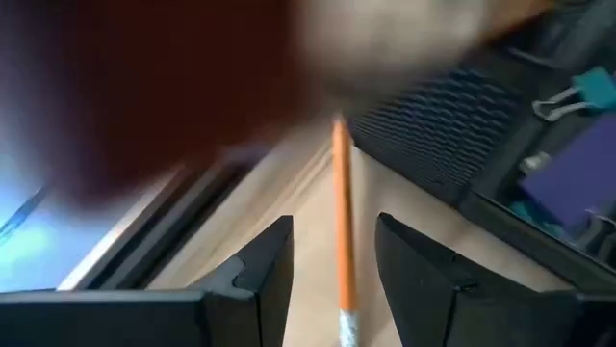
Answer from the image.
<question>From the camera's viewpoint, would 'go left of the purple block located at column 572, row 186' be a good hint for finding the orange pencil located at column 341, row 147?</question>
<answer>yes</answer>
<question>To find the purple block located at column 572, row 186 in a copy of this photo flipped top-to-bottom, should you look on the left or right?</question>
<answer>right</answer>
